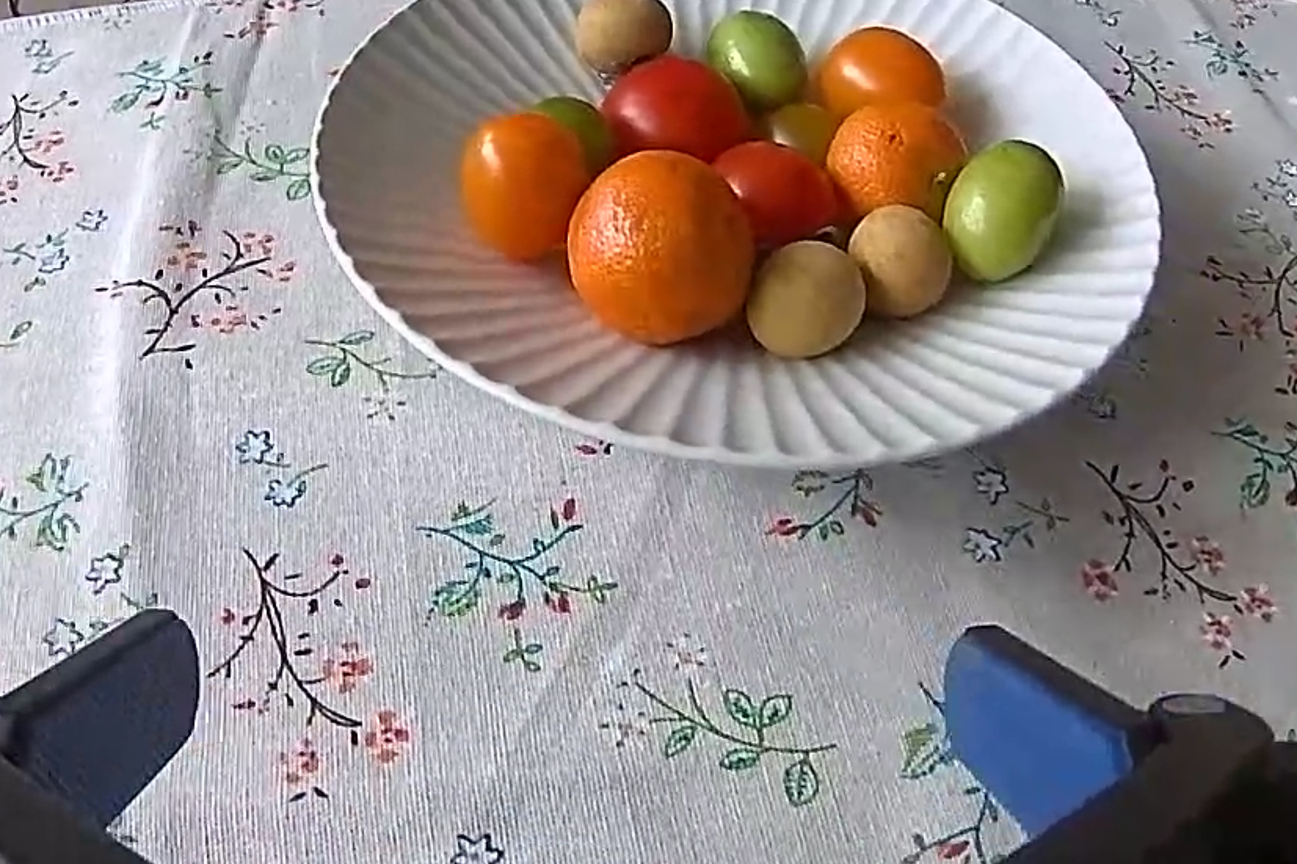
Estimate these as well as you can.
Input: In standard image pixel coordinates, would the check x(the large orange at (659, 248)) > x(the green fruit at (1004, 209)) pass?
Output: no
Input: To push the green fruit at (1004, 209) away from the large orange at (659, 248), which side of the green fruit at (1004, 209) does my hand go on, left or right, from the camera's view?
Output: left
